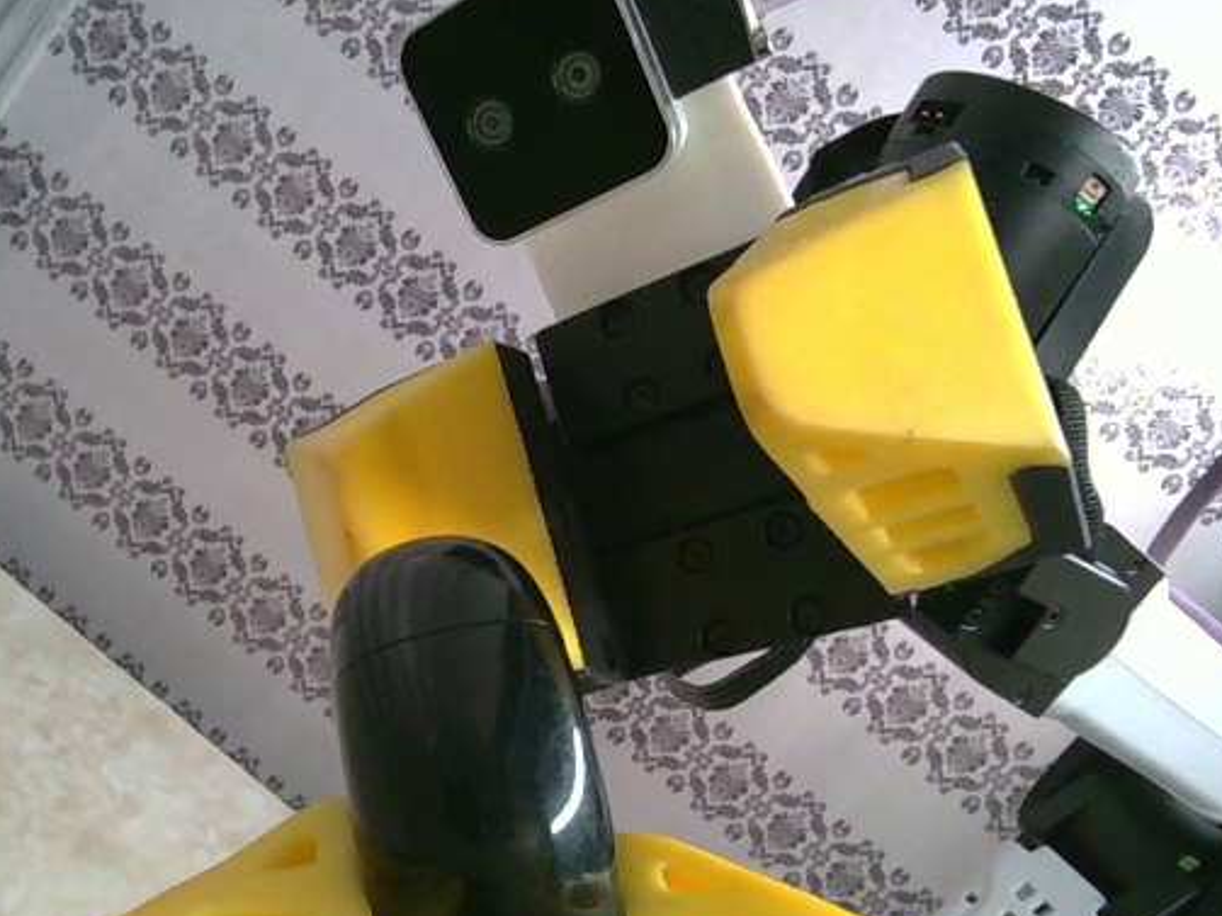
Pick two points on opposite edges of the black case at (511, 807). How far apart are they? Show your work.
True size ≈ 2.0 cm
Edges: (356, 833), (603, 793)
Apparent size = √((603 - 356)² + (833 - 793)²) = 250 px
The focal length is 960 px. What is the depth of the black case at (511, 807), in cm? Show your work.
Depth = focal length × true size / apparent size = 960 × 2.0 / 250 = 7.7 cm
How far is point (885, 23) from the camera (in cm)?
65.3
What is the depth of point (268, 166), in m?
0.71
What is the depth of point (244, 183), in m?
0.71
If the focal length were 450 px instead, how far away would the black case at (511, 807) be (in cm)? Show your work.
Depth = focal length × true size / apparent size = 450 × 2.0 / 250 = 3.6 cm
